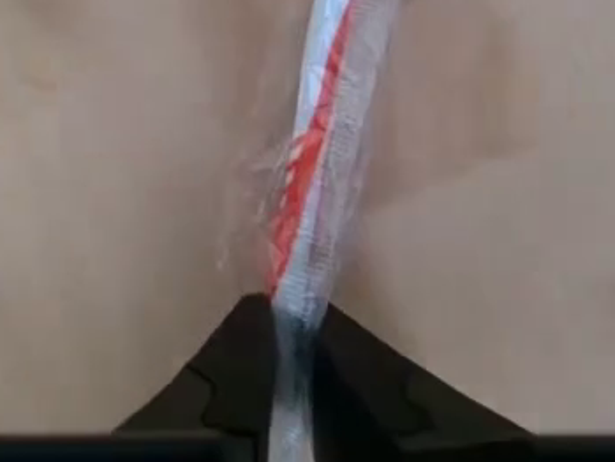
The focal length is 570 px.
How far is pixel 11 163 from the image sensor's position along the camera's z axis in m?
0.104

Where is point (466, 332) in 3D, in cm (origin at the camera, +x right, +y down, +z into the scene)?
(3.1, 2.0, 12.0)

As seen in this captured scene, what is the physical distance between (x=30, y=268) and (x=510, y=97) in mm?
102

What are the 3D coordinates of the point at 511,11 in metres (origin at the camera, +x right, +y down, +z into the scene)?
(0.041, -0.045, 0.122)

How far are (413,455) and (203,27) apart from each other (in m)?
0.088

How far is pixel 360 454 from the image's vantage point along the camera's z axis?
7.0 cm

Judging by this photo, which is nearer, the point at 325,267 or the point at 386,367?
the point at 386,367

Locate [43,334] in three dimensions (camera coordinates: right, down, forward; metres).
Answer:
(-0.051, 0.020, 0.105)

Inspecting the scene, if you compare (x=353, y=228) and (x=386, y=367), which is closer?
(x=386, y=367)

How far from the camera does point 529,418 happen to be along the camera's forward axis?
122mm

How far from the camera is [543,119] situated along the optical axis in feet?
0.403

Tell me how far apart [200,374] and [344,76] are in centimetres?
6.8

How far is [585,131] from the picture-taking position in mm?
124

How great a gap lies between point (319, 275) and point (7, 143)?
0.066 m

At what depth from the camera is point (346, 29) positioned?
114 millimetres

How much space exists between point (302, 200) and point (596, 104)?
2.55 inches

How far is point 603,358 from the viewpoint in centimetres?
12.5

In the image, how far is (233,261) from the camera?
4.40 inches

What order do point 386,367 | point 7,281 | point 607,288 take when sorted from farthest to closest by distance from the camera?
point 607,288 → point 7,281 → point 386,367

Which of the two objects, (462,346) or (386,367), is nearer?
(386,367)

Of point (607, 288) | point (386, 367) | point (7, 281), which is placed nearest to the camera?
point (386, 367)

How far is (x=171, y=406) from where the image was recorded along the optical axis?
0.209 feet
